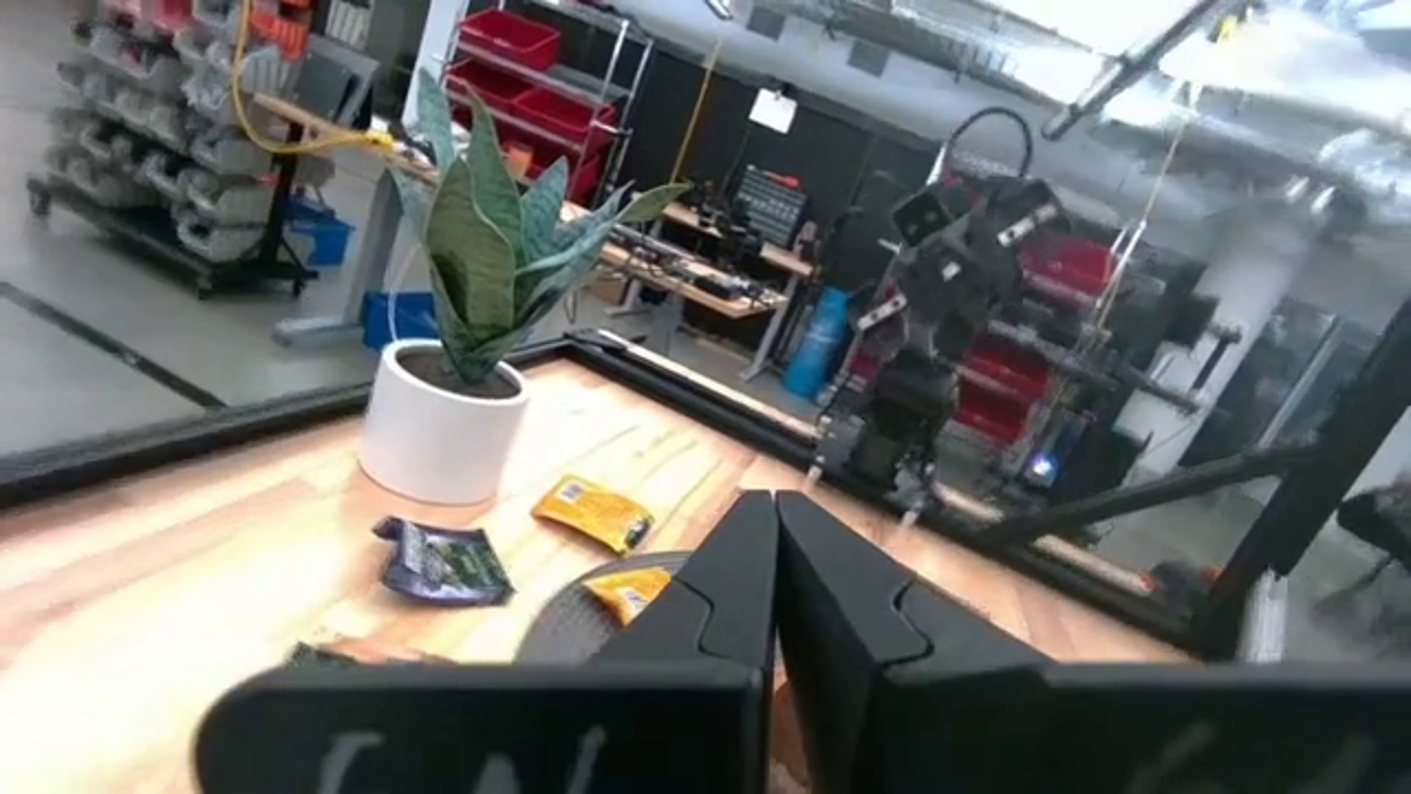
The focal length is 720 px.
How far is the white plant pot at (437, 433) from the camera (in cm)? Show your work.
Actual size ≈ 8.7 cm
Edge pixels: (372, 402), (510, 448)
Size in pixels = √((510 − 372)² + (448 − 402)²) = 145 px
Distance from the camera = focal length × actual size ÷ size in pixels = 720 × 8.7 ÷ 145 = 43.2 cm
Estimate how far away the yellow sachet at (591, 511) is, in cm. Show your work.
Actual size ≈ 7.3 cm
Edge pixels: (547, 492), (644, 535)
Size in pixels = √((644 − 547)² + (535 − 492)²) = 106 px
Distance from the camera = focal length × actual size ÷ size in pixels = 720 × 7.3 ÷ 106 = 49.6 cm
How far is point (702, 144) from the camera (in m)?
4.792
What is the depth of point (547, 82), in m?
4.764
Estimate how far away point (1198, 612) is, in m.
0.711
